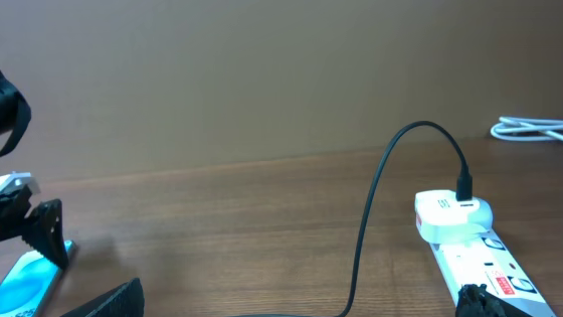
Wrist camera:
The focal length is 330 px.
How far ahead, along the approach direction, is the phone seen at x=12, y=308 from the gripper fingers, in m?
~0.189m
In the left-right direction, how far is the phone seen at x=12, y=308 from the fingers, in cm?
left 31.6cm
